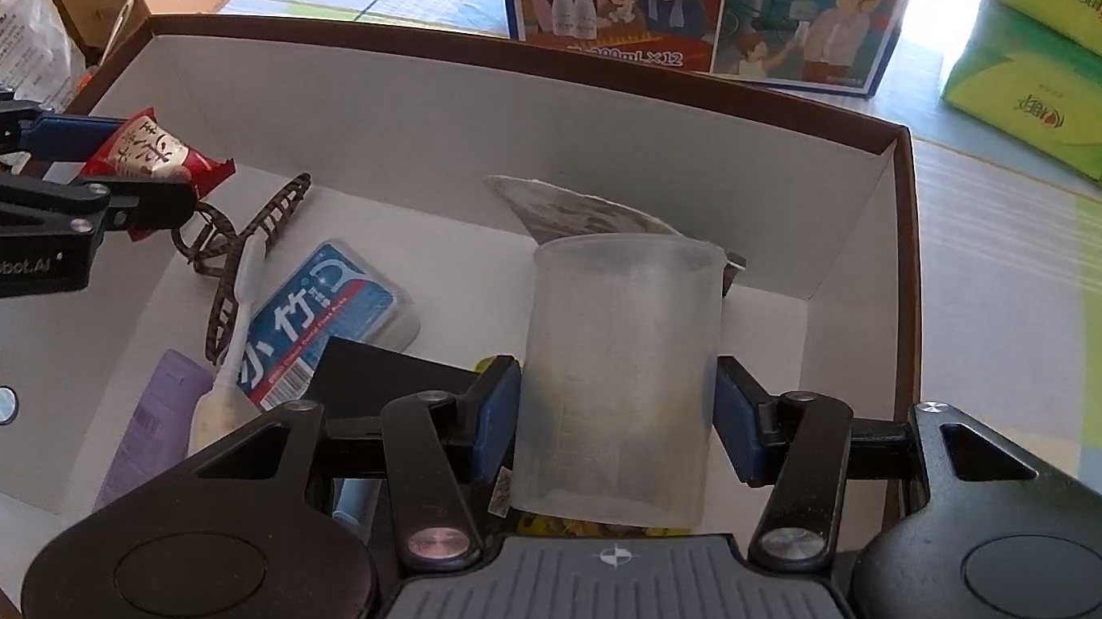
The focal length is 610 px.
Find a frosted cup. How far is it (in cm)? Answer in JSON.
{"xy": [618, 375], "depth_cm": 12.0}
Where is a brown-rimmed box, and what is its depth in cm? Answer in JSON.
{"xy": [398, 120], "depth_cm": 23.7}
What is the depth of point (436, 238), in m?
0.284
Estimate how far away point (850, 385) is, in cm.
17.3
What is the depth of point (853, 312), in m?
0.189
